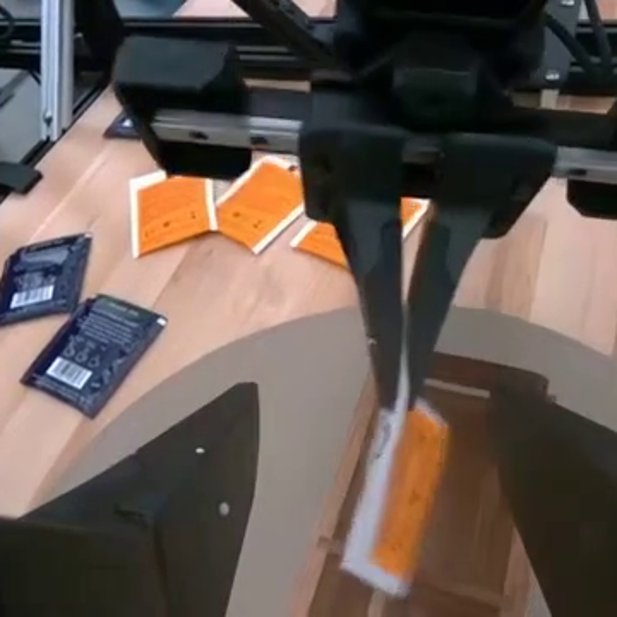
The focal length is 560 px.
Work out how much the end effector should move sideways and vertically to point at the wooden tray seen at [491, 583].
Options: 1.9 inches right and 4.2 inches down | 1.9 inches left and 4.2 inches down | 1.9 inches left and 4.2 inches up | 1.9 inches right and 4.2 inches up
1.9 inches right and 4.2 inches down
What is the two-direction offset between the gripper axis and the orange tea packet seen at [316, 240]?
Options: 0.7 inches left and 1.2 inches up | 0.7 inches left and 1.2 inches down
0.7 inches left and 1.2 inches down
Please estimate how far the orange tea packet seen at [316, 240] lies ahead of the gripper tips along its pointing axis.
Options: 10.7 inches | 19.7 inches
10.7 inches
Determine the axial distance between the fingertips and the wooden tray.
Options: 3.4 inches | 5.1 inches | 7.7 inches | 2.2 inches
2.2 inches
